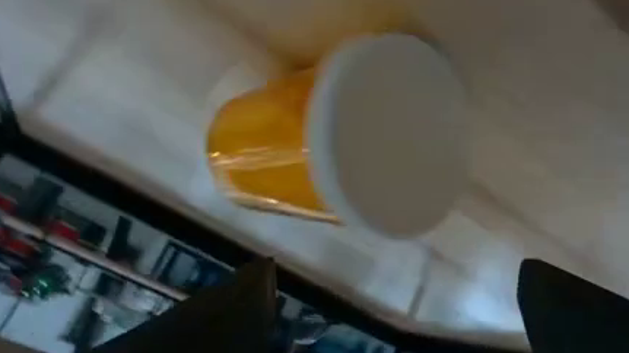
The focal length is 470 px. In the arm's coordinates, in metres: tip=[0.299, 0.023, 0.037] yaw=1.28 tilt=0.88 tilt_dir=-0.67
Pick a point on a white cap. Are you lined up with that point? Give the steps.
White cap: at (384, 124)
Spot straight below the gripper: (467, 145)
Gap right in the image: about -0.019 m
Gap up in the image: about 0.017 m
Image right, in the arm's axes = (cos(yaw), sin(yaw)) = (cos(1.28), sin(1.28)) = (0.287, 0.958)
Image up, in the arm's axes = (-sin(yaw), cos(yaw)) = (-0.958, 0.287)
Move = gap right * image right + gap up * image up = -0.019 * (0.287, 0.958) + 0.017 * (-0.958, 0.287) = (-0.022, -0.013) m
New position = tip + move = (0.299, 0.023) + (-0.022, -0.013) = (0.277, 0.010) m
Distance to move = sqrt((-0.022)^2 + (-0.013)^2) = 0.026 m
Lined up (within 0.02 m)? 0.026 >= 0.02, so no
